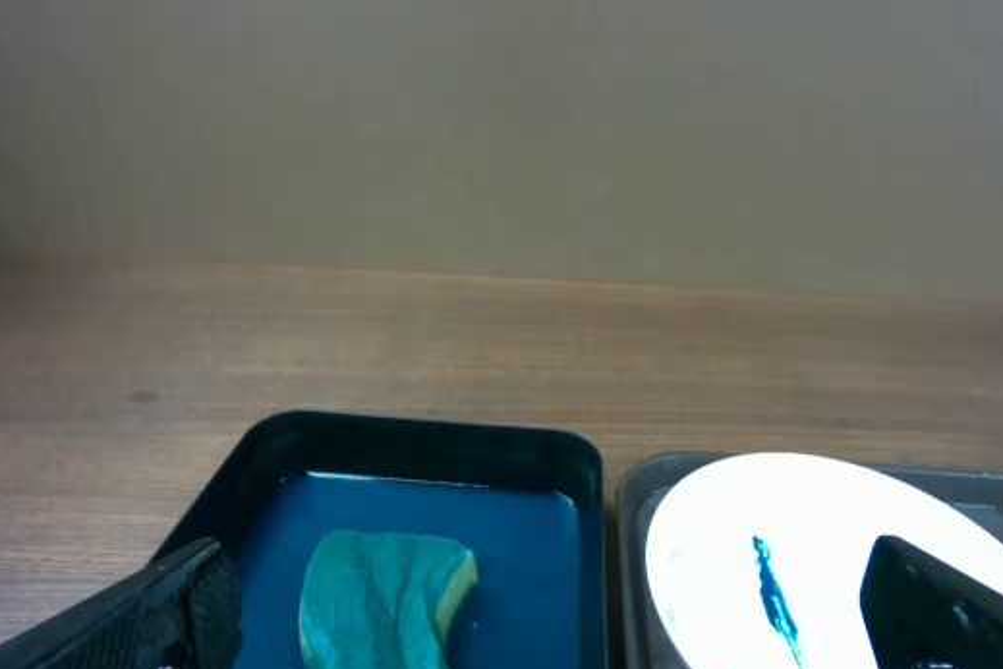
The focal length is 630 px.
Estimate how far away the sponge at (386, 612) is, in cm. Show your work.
Actual size ≈ 6.1 cm
Opposite edges: (300, 612), (455, 612)
Apparent size = 455 - 300 = 155 px
Distance from the camera = focal length · actual size / apparent size = 630 · 6.1 / 155 = 24.8 cm
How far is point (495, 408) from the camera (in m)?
0.43
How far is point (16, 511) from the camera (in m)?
0.33
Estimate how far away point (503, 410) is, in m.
0.43
